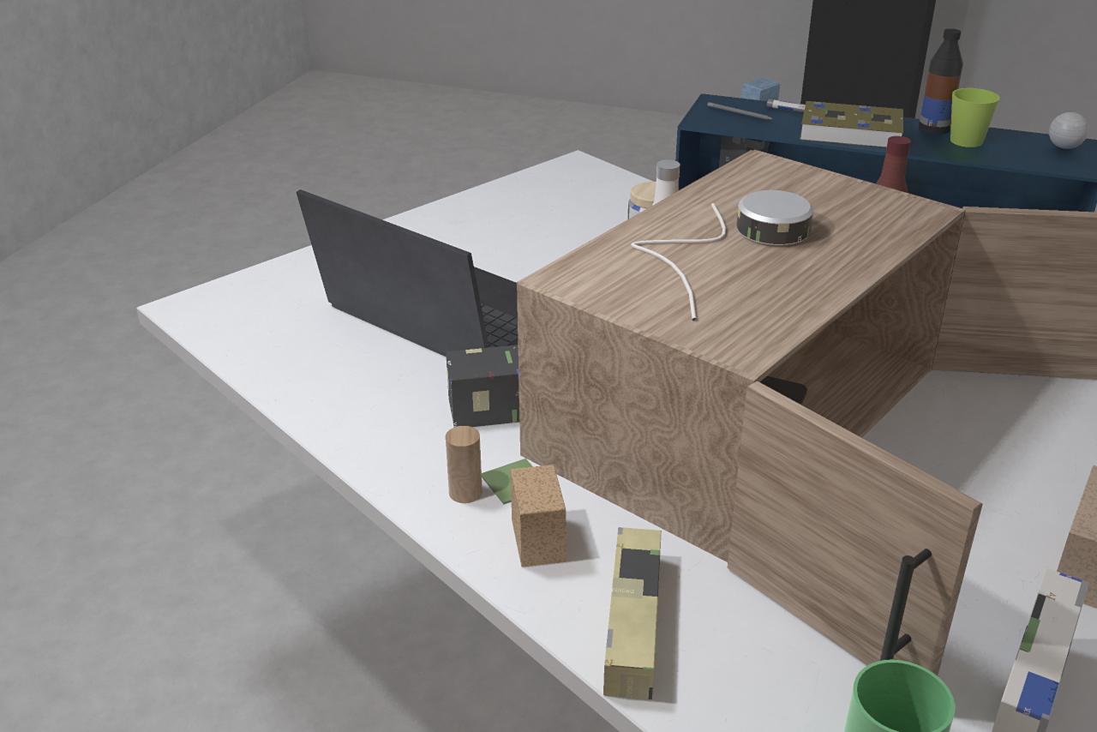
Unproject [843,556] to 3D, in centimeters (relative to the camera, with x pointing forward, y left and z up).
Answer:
(105.1, -27.0, -17.4)

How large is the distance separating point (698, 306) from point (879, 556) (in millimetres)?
320

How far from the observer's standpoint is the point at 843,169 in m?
2.373

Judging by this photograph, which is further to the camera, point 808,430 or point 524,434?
point 524,434

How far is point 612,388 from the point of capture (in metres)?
1.204

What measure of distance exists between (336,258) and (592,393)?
19.93 inches

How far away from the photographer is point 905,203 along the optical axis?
140.0cm

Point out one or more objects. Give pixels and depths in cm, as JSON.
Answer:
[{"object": "laptop", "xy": [408, 280], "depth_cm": 148.5}, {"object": "box", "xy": [538, 515], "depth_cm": 116.2}]

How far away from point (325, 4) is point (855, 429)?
420.1 centimetres

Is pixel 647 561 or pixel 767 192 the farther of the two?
pixel 767 192

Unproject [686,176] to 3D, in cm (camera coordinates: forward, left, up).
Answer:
(238.3, -28.7, 39.3)

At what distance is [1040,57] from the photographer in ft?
13.569

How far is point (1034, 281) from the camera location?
1.422m

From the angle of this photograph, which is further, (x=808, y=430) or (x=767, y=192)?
(x=767, y=192)

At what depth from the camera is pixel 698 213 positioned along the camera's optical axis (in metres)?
1.377

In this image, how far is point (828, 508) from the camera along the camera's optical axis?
1.044 metres

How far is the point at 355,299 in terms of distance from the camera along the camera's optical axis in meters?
1.597

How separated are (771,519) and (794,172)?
1.811ft
